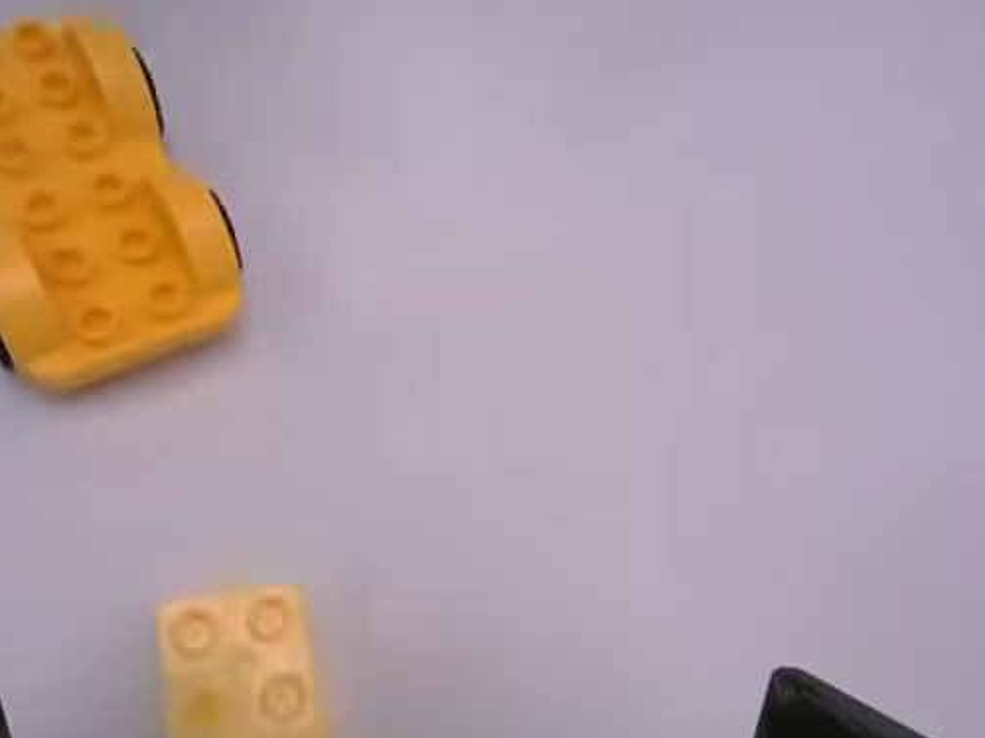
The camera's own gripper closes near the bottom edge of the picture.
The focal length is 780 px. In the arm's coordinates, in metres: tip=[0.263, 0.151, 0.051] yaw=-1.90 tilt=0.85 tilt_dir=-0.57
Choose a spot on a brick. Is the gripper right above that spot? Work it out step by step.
Brick: at (241, 701)
Spot straight below the gripper: (301, 723)
Offset right in the image ≈ -0.012 m
Offset up in the image ≈ 0.004 m
Image right, in the arm's axes = (cos(yaw), sin(yaw)) = (cos(-1.90), sin(-1.90)) = (-0.323, -0.946)
Image up, in the arm's axes = (-sin(yaw), cos(yaw)) = (0.946, -0.323)
Move = offset right × image right + offset up × image up = -0.012 × (-0.323, -0.946) + 0.004 × (0.946, -0.323) = (0.008, 0.010) m
Target = tip + move = (0.263, 0.151) + (0.008, 0.010) = (0.271, 0.161) m
Distance to move = √(0.008² + 0.010²) = 0.013 m
Lined up (within 0.02 m)? 0.013 < 0.02, so yes
